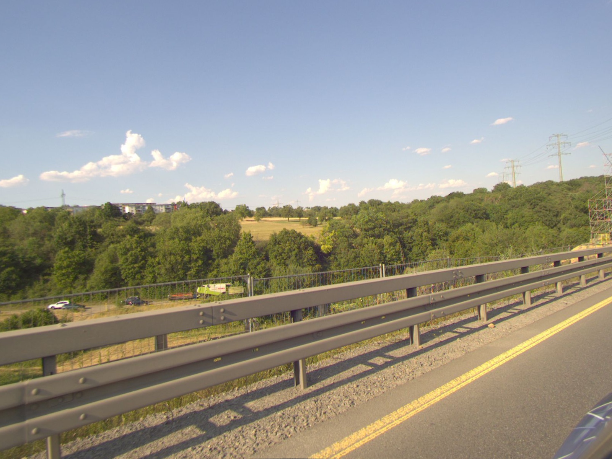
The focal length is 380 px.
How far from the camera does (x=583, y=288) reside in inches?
365

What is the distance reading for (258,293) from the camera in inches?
2355

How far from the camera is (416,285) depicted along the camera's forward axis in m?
67.3

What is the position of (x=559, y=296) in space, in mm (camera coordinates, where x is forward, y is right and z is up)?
(8306, 5398, -1372)

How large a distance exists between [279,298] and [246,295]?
16.0ft

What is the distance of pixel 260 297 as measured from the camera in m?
60.2

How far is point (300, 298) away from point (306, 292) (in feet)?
4.67

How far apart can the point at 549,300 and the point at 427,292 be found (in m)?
2.59

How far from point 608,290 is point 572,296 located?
1.46m

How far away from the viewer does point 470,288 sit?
11493 mm

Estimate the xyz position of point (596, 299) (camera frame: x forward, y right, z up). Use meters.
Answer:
(7.84, 5.82, -1.35)

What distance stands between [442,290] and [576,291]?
9.44 ft

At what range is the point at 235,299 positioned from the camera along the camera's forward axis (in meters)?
56.9

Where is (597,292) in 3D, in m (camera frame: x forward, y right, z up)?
(8.83, 6.58, -1.36)

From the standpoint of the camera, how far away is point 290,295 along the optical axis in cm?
5654

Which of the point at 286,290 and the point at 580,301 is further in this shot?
the point at 286,290

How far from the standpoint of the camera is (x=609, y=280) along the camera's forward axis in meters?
10.5

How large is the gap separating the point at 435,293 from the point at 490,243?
7430 cm

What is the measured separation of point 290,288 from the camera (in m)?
56.5
